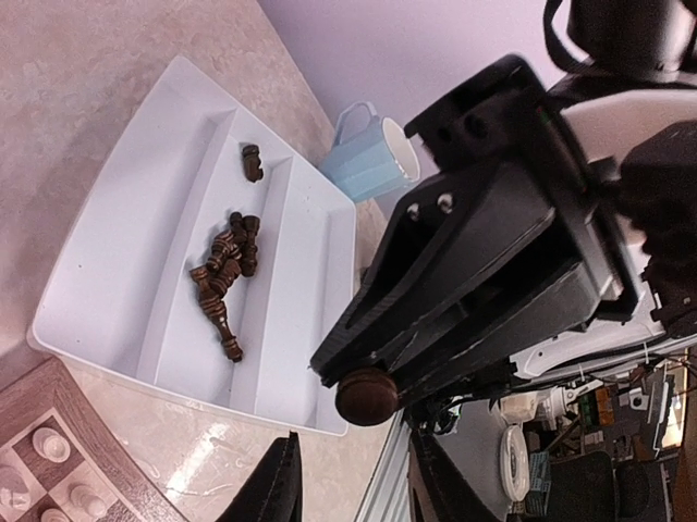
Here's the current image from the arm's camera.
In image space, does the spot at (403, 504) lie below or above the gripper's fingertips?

Below

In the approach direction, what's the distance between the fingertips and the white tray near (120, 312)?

Approx. 12.4 cm

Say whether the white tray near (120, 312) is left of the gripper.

Yes

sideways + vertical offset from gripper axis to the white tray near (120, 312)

15.3 cm to the left; 4.1 cm down

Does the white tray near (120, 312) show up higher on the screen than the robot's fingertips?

Yes

